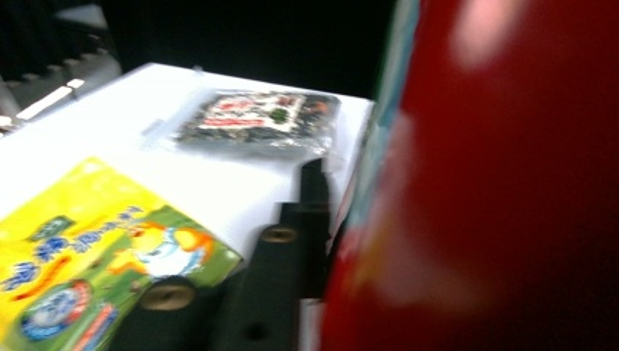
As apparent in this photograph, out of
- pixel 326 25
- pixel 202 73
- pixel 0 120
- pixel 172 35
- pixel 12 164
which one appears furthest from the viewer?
pixel 0 120

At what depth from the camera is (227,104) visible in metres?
0.433

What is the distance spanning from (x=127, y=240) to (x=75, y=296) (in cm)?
5.0

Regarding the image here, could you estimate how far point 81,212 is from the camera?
0.287 metres

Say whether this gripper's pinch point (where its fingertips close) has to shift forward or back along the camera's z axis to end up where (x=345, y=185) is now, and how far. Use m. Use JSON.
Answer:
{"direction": "forward", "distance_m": 0.236}

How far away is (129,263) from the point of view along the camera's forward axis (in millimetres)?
235

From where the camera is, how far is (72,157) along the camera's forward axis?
36.8 centimetres

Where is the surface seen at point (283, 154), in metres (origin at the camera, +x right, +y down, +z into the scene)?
(-0.029, -0.025, 0.361)

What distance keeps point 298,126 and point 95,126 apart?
276 mm

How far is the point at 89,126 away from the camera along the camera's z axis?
1.374 feet

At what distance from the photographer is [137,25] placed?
994 millimetres

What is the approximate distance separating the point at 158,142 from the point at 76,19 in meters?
1.505

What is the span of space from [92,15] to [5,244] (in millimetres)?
1656

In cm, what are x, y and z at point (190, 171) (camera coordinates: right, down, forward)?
(-13.4, -0.5, 35.5)

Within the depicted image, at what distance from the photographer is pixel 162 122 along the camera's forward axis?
0.431 m

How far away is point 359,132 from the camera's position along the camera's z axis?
0.435 metres

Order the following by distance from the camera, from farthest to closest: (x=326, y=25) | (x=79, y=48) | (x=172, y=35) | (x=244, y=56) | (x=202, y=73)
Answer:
(x=79, y=48) > (x=172, y=35) > (x=244, y=56) > (x=326, y=25) > (x=202, y=73)

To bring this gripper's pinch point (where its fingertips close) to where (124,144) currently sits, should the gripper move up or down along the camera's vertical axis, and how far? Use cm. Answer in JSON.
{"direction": "up", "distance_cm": 4.7}

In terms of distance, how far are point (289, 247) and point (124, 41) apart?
1265 mm

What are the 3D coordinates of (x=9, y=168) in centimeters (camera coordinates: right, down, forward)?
(-33.1, -0.8, 34.7)

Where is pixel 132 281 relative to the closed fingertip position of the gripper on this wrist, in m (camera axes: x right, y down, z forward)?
(-0.136, 0.068, 0.111)

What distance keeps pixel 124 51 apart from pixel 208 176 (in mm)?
1014

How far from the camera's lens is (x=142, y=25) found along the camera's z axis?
0.982 meters

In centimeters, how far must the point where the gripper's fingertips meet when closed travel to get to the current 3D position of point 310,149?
24.0

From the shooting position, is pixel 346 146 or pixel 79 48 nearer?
pixel 346 146

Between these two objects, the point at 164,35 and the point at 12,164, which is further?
the point at 164,35

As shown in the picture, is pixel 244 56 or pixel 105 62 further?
pixel 105 62
